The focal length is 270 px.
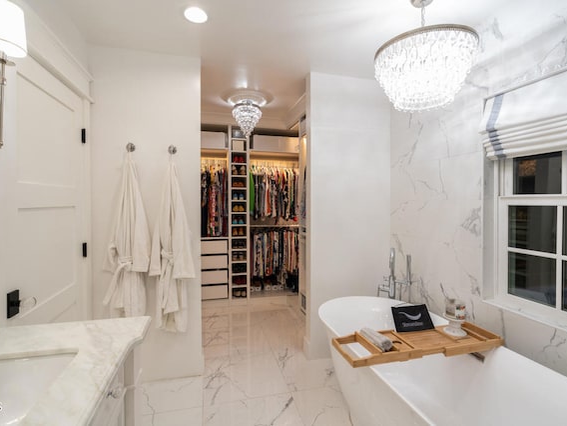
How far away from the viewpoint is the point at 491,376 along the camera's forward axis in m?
1.44

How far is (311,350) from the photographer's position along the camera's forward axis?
2.43 m

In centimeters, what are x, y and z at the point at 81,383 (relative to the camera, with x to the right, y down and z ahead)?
(-53, 44, 70)

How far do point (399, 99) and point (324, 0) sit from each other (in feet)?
2.45

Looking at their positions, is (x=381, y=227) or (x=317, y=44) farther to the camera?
(x=381, y=227)

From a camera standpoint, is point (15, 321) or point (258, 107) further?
point (258, 107)

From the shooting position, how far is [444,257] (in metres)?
2.03

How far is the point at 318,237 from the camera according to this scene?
2436 millimetres

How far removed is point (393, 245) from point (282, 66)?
1889 millimetres

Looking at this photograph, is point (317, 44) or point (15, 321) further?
point (317, 44)

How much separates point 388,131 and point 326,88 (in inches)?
28.3

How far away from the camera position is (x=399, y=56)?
1.27 metres

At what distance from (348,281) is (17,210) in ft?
7.62

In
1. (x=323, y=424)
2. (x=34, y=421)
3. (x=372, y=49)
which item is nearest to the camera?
(x=34, y=421)

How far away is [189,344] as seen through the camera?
2162 millimetres

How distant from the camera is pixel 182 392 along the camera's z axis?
1.98 m

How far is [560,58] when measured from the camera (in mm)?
1361

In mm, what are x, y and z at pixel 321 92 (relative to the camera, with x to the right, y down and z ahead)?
(340, -1070, 2421)

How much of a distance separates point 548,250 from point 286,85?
2370mm

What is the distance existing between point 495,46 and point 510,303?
1.56 metres

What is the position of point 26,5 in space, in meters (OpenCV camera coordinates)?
(-1.21, -0.97, 1.25)

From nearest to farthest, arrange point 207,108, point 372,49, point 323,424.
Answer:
point 323,424
point 372,49
point 207,108

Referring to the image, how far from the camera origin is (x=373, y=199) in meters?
2.57
